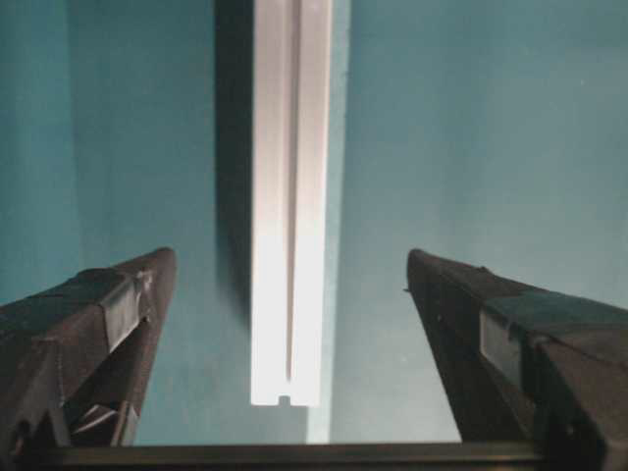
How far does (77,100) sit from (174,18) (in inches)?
2.48

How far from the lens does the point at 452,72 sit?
29.1cm

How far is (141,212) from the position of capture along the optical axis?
31.8 centimetres

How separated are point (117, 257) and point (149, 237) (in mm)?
20

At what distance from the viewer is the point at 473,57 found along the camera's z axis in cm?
28.7

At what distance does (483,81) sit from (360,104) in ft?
0.19

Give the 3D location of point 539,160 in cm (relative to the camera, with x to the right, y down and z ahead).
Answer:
(11.0, -3.3, 29.1)

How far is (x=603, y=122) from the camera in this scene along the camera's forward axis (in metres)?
0.28

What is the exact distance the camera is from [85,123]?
31.0cm

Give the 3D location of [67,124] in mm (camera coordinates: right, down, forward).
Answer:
(-117, -53, 310)

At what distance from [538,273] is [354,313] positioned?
9.1 cm

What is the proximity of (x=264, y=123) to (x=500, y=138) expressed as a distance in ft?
0.37

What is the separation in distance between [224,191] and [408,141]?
9.4 centimetres

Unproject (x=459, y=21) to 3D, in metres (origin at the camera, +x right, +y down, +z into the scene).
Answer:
(0.071, -0.096, 0.283)

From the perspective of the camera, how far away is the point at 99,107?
1.013 ft

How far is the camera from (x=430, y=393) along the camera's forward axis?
328 millimetres

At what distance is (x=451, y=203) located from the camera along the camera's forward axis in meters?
0.30

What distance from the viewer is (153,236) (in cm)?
32.0
